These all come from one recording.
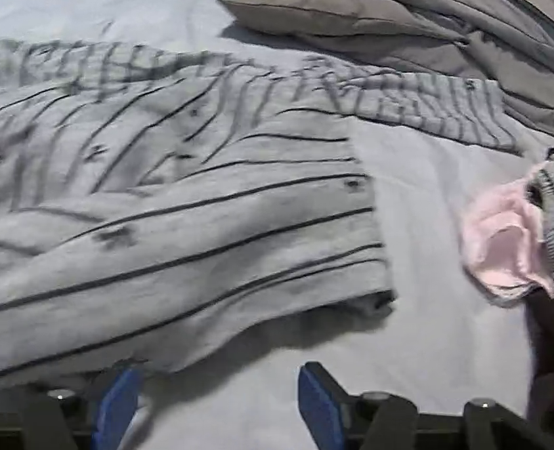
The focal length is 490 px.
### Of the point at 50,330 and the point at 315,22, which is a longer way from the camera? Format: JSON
{"estimate": "point at 315,22"}

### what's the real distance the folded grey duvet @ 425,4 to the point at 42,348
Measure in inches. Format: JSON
{"estimate_in": 25.7}

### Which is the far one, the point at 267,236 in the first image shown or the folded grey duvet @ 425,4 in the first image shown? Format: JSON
{"estimate": "folded grey duvet @ 425,4 in the first image shown"}

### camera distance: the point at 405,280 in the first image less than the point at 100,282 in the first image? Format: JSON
{"estimate": false}

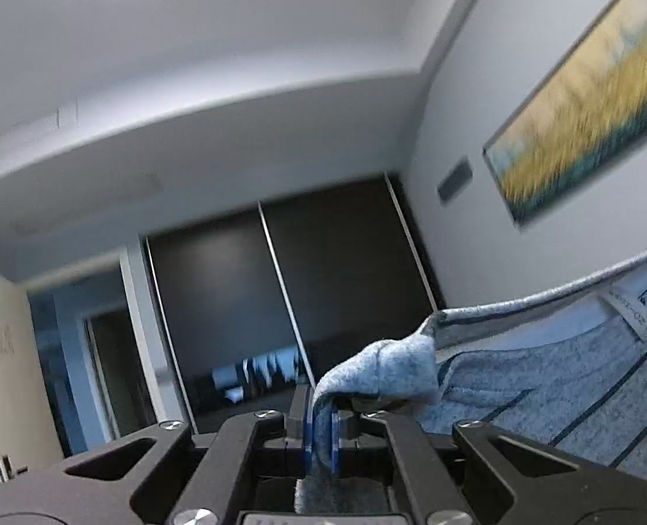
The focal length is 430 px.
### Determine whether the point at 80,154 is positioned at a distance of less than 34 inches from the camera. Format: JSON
{"estimate": false}

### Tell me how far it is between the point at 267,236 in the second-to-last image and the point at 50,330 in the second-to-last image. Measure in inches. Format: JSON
{"estimate_in": 5.3}

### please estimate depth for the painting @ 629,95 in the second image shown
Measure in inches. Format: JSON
{"estimate_in": 43.8}

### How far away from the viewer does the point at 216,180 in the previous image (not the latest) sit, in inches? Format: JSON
{"estimate_in": 11.0}

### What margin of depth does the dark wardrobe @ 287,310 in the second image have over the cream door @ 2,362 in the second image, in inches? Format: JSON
{"estimate_in": 34.5}

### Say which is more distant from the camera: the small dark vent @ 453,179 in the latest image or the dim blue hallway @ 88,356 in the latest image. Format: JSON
{"estimate": "dim blue hallway"}

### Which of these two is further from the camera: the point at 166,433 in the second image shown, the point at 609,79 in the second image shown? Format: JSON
{"estimate": "point at 609,79 in the second image shown"}

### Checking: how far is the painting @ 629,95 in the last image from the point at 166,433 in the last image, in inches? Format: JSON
{"estimate_in": 63.0}

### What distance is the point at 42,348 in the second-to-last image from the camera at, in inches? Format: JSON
{"estimate_in": 7.8}

